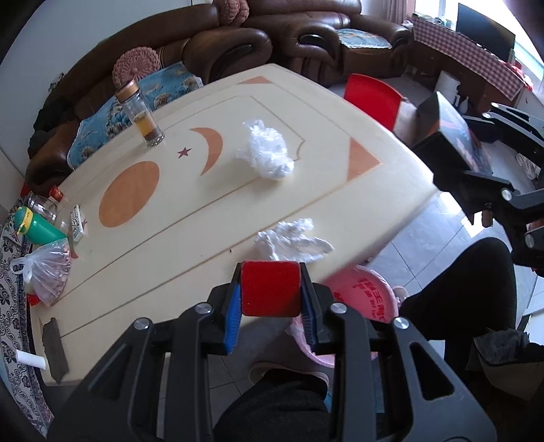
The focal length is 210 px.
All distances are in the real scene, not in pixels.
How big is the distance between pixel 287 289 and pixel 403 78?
8.284 feet

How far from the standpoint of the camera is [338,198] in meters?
0.35

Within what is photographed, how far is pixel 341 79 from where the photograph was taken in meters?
1.33

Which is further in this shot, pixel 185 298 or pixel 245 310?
pixel 185 298

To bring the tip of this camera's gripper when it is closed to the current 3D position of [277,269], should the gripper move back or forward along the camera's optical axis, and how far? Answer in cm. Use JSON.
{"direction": "back", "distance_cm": 3.2}

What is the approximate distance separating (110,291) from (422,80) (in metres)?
2.84

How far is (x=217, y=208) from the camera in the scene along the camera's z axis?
36.7 cm

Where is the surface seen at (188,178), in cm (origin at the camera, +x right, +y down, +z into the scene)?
(-17.8, -8.6, 41.5)

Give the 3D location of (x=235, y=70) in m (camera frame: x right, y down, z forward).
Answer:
(-0.207, -0.844, 0.958)

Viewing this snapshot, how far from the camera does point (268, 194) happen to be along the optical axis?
0.37 meters

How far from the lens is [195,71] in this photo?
903mm

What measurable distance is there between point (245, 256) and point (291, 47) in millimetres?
1305

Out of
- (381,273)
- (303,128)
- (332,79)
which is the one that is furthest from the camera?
(332,79)

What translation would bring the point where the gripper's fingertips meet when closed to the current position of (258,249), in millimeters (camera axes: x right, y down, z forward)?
(-19, 9, 167)

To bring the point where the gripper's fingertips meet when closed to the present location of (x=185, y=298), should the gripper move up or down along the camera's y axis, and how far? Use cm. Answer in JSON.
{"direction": "down", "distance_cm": 9.0}

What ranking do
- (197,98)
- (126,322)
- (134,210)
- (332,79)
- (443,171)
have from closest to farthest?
(443,171), (126,322), (134,210), (197,98), (332,79)

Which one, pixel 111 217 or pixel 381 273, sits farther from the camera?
pixel 381 273

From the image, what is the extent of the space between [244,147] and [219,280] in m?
0.28

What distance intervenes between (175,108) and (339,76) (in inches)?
52.40

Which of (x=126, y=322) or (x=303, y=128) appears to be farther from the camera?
(x=303, y=128)

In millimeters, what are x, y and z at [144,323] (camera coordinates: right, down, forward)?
(-49, 40, 62)

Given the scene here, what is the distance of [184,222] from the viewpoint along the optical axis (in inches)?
14.20

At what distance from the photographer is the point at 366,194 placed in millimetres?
347

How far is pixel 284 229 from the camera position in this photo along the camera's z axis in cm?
29.3

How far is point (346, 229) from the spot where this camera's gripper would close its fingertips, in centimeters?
22.4

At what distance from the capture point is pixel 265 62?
995 millimetres

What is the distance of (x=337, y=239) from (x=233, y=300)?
0.846 feet
